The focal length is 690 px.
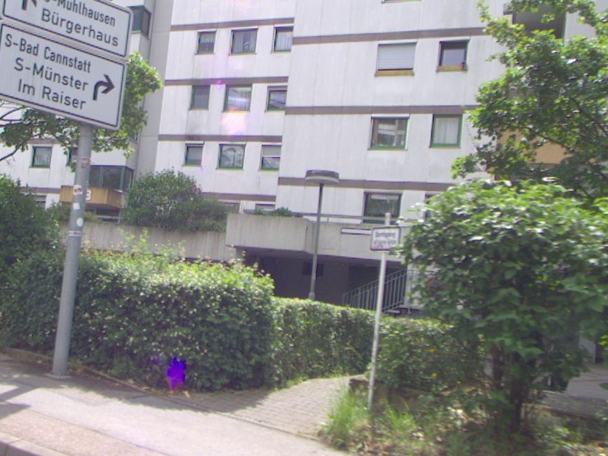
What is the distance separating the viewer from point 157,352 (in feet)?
23.7

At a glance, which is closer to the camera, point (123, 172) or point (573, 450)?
point (573, 450)

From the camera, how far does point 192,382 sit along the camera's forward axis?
7502 mm

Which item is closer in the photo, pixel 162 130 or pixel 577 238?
pixel 577 238

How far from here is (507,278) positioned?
5971 millimetres

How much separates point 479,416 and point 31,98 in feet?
17.0

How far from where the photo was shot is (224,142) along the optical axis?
33.6 m

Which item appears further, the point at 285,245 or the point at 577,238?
the point at 285,245

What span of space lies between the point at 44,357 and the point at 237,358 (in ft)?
7.44

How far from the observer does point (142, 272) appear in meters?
7.52

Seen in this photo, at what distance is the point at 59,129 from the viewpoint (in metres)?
9.11

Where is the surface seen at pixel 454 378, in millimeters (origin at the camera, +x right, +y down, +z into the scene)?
(1585, 1578, 7801)

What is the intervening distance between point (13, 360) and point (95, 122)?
2788 millimetres

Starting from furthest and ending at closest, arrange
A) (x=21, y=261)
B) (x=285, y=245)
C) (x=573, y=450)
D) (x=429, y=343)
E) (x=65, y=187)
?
(x=65, y=187)
(x=285, y=245)
(x=21, y=261)
(x=429, y=343)
(x=573, y=450)

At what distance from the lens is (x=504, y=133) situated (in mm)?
10673

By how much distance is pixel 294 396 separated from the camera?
7.75m

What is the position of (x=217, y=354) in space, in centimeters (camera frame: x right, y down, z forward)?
(-95, 133, 738)

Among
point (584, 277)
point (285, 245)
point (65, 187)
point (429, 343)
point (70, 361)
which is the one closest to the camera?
point (584, 277)

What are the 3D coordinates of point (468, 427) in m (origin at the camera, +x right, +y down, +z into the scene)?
(1.41, 1.70, 6.32)

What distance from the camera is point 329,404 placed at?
7.61 meters

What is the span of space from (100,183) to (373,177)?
51.5ft

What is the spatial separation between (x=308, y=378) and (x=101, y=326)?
2.82 m

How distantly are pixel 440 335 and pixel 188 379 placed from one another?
106 inches
